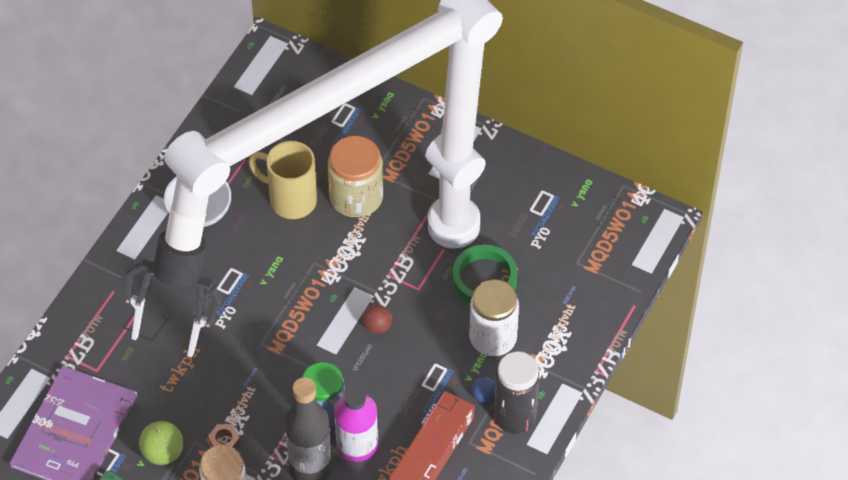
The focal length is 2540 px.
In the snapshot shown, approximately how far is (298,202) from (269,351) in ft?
0.786

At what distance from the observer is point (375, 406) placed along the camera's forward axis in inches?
139.67

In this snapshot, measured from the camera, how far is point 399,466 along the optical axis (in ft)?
11.687

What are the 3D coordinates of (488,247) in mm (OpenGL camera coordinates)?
(96, -11, -3777)

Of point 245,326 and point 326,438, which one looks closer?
point 326,438

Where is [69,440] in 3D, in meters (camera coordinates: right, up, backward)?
(-0.504, -0.285, -3.614)

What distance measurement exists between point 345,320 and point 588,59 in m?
0.522

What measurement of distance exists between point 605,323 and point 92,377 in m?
0.752

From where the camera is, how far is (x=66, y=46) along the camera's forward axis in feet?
15.800

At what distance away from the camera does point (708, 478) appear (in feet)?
14.182

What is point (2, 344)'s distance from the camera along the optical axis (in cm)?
446.1

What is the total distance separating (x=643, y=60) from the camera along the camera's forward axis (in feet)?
11.877

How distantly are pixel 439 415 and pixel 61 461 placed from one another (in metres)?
0.539

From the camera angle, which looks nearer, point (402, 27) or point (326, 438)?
point (326, 438)

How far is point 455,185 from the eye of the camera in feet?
11.990

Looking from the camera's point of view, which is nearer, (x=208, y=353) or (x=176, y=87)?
(x=208, y=353)

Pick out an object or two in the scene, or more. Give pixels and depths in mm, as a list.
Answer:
- ball (484,390): 3634 mm

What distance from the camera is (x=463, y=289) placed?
12.260ft
